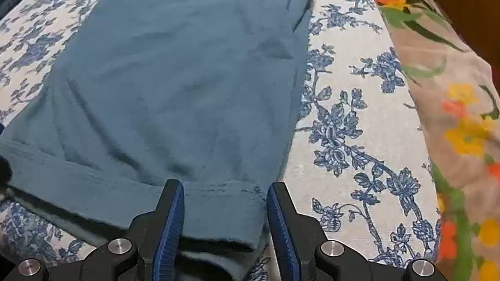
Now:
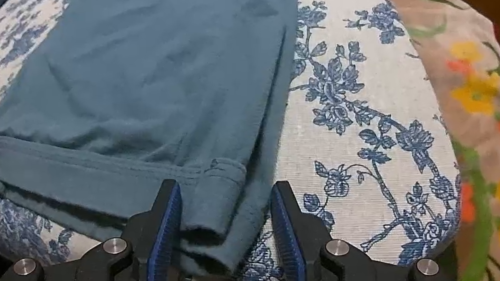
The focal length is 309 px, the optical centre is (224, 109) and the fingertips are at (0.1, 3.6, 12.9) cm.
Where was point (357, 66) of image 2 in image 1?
[357, 113]
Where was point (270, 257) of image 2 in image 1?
[266, 280]
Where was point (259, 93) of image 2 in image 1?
[266, 131]
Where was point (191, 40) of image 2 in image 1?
[206, 73]
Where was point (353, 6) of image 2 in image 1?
[359, 53]
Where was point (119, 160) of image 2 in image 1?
[133, 182]
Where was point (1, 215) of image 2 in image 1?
[10, 218]
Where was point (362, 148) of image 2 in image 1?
[355, 190]
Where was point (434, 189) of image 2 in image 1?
[416, 231]
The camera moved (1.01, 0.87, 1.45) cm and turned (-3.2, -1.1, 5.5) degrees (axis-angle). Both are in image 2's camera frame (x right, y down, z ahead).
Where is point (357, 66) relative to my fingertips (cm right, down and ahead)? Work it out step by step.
Same point in image 1: (357, 113)
Lens distortion: too large to triangulate
Depth ≈ 16.6 cm
Right of the camera ≈ 7.7 cm
Down from the camera ≈ -2.5 cm
From the fingertips = (right, down, depth) - fingertips = (7.7, -2.5, 16.6) - (0.1, 3.6, 12.9) = (7.6, -6.1, 3.7) cm
Between the fingers? no
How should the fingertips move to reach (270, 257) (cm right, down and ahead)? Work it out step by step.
Same point in image 1: (266, 280)
Lens distortion: too large to triangulate
Depth ≈ 11.1 cm
Right of the camera ≈ 1.8 cm
Down from the camera ≈ 5.8 cm
From the fingertips = (right, down, depth) - fingertips = (1.8, 5.8, 11.1) - (0.1, 3.6, 12.9) = (1.7, 2.2, -1.8) cm
Between the fingers? maybe
